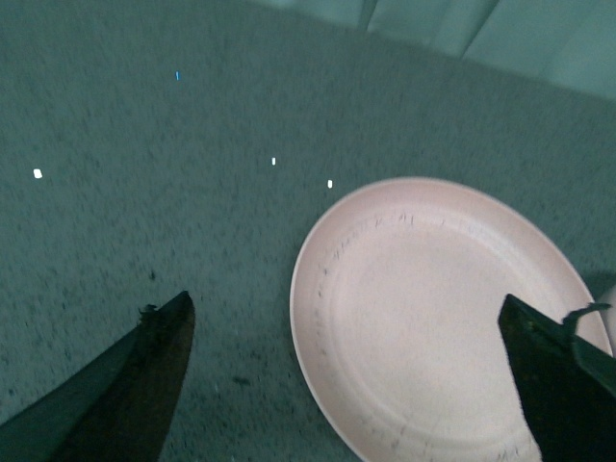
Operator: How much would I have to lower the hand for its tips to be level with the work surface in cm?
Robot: 15.9
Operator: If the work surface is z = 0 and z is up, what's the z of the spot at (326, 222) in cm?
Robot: 2.8
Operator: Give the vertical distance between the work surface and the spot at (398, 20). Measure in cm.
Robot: 2.3
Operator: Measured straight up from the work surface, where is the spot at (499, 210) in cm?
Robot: 3.0
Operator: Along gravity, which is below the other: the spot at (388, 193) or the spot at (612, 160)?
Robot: spot at (612, 160)
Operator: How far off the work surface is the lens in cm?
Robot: 25.2
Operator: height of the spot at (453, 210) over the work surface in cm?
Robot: 1.8
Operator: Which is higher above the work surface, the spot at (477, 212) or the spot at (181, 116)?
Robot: spot at (477, 212)
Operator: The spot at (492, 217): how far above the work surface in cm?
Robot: 2.4
